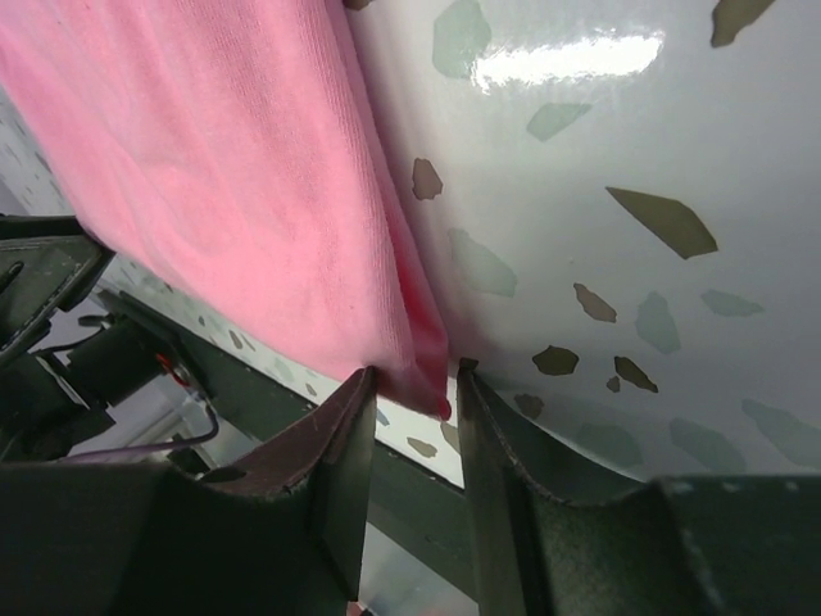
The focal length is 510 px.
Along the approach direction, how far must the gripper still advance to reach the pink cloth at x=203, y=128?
30 millimeters

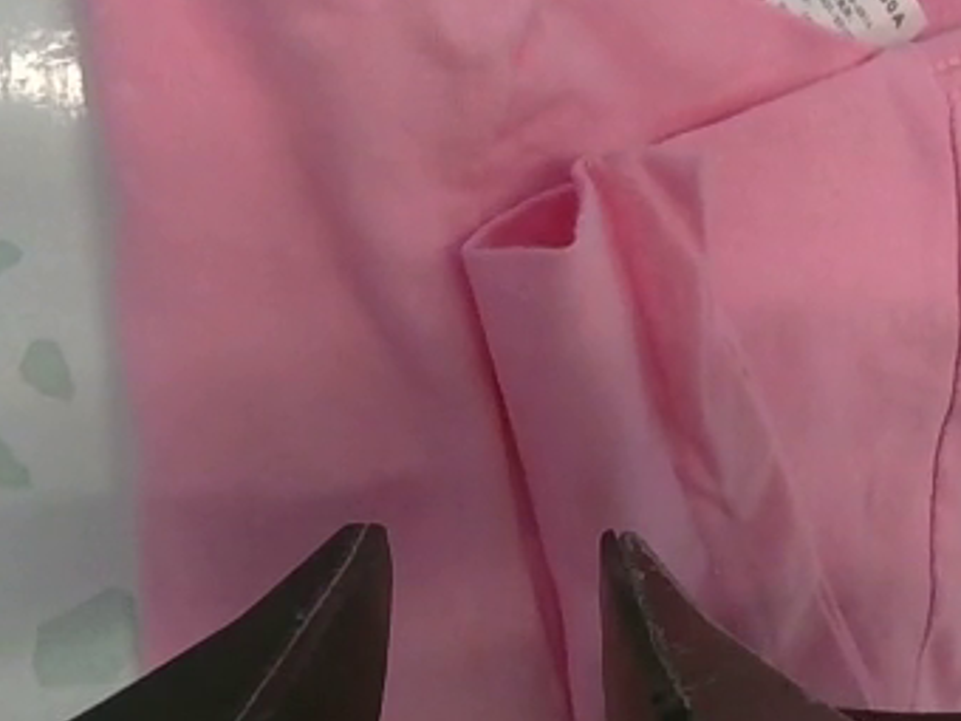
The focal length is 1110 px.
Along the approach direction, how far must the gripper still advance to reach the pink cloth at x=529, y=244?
58 millimeters

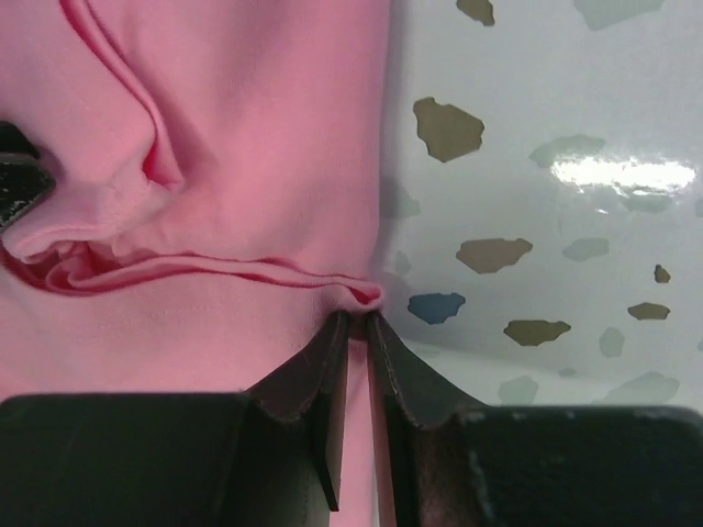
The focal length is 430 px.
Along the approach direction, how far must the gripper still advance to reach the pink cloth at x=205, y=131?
25 millimeters

